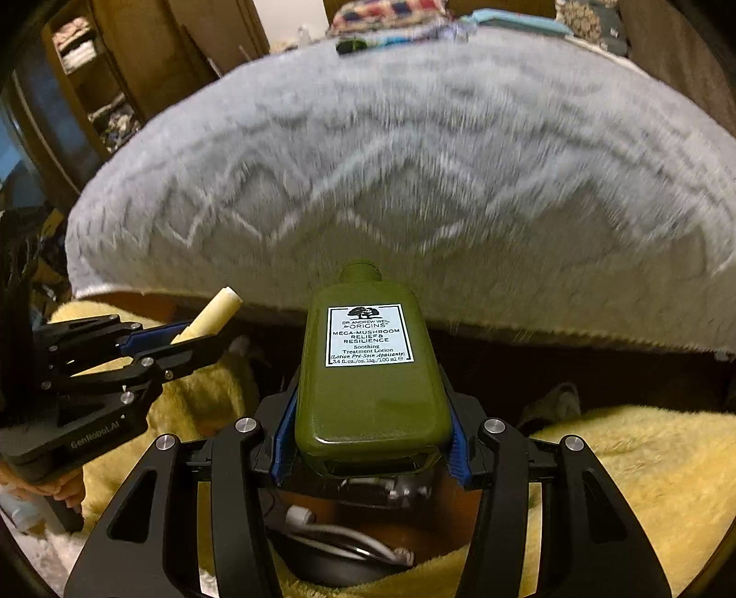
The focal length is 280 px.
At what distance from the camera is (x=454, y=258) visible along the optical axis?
16.1 centimetres

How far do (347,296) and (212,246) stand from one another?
16.1 centimetres

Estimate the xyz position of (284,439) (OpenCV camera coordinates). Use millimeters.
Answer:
(-25, 41, 77)

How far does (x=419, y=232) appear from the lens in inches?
6.03

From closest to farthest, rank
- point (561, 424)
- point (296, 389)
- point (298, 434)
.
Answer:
point (298, 434), point (296, 389), point (561, 424)

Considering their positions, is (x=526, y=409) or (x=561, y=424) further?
(x=526, y=409)

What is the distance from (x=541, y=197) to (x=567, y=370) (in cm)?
48.8

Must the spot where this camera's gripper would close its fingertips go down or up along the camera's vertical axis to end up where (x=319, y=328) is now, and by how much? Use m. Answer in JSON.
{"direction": "up", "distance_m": 0.027}

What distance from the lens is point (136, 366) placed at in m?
0.10

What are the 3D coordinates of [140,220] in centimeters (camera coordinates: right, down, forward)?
(-23.1, -8.5, 21.1)

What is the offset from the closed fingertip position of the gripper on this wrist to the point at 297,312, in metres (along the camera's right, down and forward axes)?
(-0.074, -0.027, 0.159)

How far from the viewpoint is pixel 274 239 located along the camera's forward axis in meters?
0.19

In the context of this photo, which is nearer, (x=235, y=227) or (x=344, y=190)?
(x=344, y=190)

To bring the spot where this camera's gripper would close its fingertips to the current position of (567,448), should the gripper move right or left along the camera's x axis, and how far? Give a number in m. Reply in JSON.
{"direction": "right", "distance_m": 0.057}

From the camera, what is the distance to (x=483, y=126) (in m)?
0.12

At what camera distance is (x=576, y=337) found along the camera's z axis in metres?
0.21

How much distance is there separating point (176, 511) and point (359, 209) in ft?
0.52

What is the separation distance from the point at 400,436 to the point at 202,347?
0.12 m

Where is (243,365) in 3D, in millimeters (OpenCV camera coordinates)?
(-213, 106, 445)

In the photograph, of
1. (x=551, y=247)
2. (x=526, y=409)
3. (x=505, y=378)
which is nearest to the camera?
(x=551, y=247)

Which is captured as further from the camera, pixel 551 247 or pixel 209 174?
pixel 209 174

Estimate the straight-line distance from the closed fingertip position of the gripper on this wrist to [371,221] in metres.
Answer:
0.09

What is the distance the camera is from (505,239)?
0.450 ft

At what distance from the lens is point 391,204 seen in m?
0.15

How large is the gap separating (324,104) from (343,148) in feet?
0.12

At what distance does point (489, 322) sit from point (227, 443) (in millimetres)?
198

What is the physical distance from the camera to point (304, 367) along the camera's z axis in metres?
0.09
